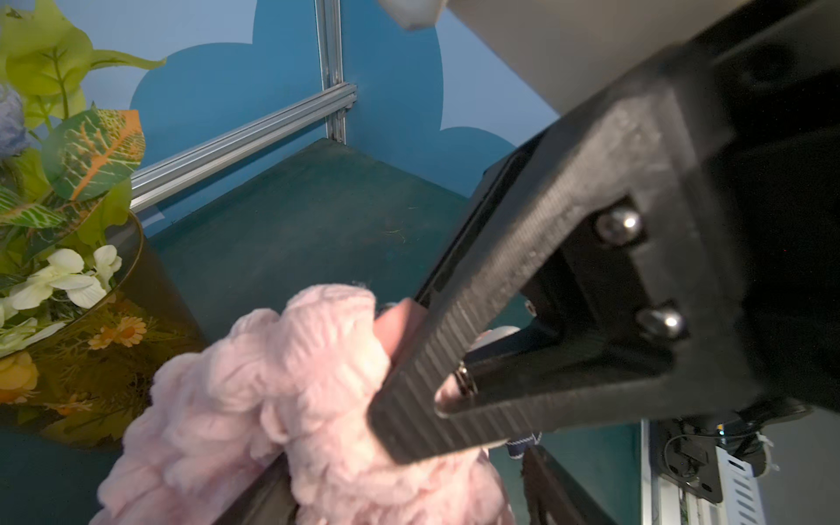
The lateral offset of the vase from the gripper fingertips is 8.9 inches to the left.
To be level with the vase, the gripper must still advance 3.8 inches.
